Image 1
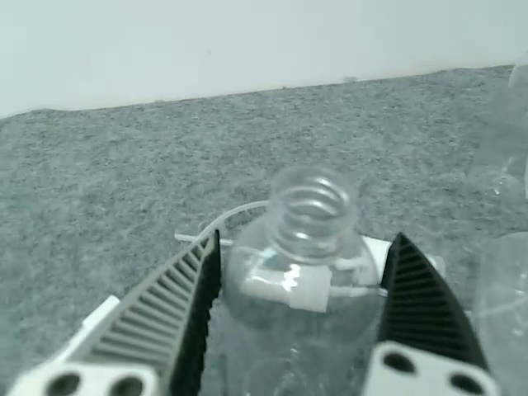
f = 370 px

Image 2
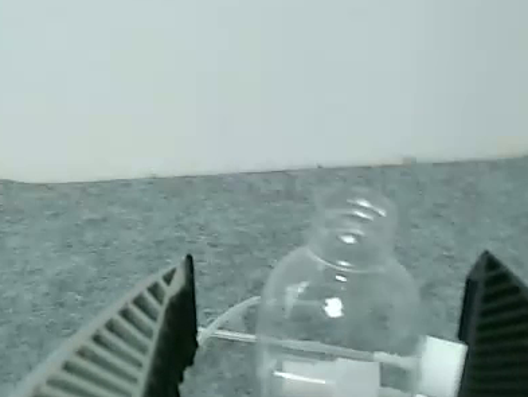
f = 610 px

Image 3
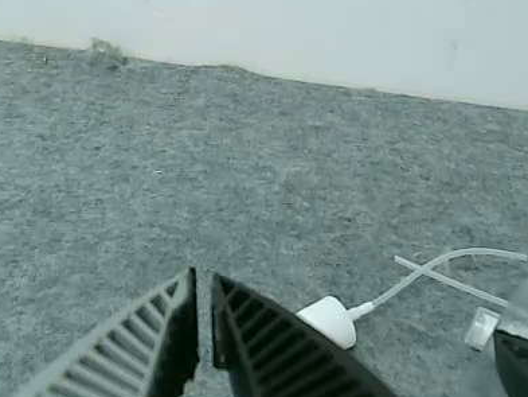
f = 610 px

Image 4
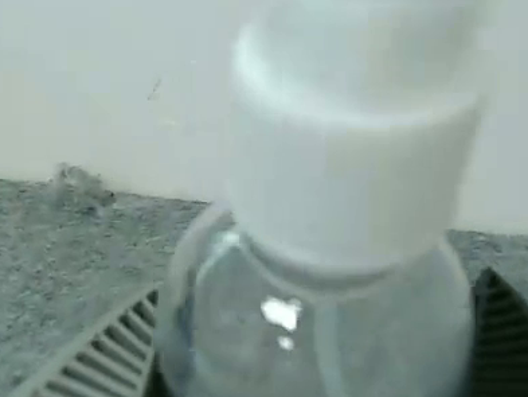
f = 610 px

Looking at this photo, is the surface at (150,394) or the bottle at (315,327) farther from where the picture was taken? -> the bottle at (315,327)
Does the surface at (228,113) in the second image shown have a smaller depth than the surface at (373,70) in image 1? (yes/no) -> no
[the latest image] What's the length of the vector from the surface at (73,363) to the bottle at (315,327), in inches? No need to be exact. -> 2in
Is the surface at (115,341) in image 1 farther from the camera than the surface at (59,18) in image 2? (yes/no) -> no
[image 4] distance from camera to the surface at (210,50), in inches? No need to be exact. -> 8in
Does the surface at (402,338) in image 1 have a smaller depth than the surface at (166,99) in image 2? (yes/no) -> yes
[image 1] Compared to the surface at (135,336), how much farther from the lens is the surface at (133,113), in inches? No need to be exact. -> 12in
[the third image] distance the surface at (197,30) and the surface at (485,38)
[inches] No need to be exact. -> 10in
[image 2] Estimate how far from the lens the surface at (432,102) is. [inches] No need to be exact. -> 20in
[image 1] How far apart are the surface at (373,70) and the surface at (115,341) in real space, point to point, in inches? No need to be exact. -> 15in
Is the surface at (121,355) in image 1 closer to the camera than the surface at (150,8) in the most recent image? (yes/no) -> yes
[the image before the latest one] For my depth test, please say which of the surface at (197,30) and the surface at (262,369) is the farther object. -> the surface at (197,30)
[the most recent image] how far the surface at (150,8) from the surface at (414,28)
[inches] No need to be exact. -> 4in
